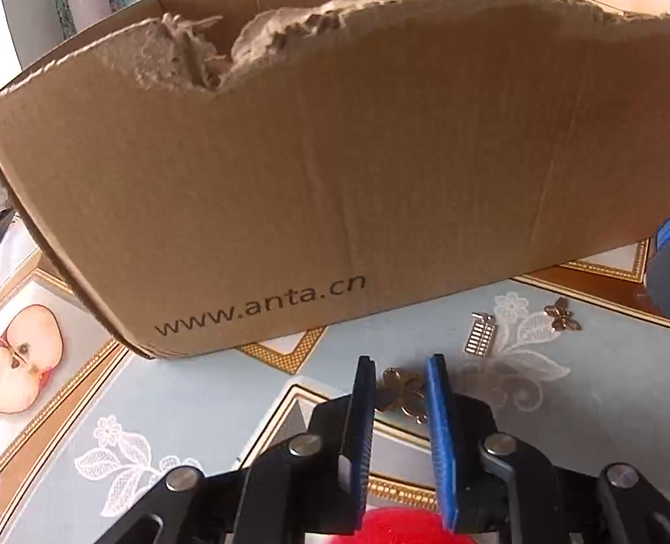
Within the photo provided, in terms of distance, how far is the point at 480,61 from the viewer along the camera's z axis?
7.7 cm

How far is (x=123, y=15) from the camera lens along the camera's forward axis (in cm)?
15.3

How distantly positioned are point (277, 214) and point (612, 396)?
0.12 metres

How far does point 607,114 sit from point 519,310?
7.8 cm

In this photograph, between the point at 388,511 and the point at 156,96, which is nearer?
the point at 156,96

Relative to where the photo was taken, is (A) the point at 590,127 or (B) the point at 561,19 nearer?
(B) the point at 561,19

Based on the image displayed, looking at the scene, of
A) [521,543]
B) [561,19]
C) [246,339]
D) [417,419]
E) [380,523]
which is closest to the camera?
[521,543]

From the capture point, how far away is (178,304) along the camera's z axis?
0.396 ft

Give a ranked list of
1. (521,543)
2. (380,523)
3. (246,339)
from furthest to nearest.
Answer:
(246,339) → (380,523) → (521,543)

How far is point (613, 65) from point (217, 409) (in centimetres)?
16.4

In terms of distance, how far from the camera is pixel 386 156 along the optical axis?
0.310ft

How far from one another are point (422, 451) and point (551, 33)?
0.12 metres

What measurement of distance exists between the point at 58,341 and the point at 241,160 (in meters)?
0.14

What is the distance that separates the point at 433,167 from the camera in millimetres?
99

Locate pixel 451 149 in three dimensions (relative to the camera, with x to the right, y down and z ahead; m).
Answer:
(0.029, -0.032, 0.096)

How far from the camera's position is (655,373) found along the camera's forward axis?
0.10 m

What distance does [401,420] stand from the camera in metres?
0.12

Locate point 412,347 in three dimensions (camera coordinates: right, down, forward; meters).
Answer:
(0.026, 0.026, 0.134)

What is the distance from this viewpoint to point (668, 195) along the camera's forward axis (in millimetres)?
125

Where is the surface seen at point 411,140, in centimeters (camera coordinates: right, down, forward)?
(1.8, -3.2, 9.2)

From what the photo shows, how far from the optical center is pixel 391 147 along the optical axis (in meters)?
0.09

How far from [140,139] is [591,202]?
14.3cm
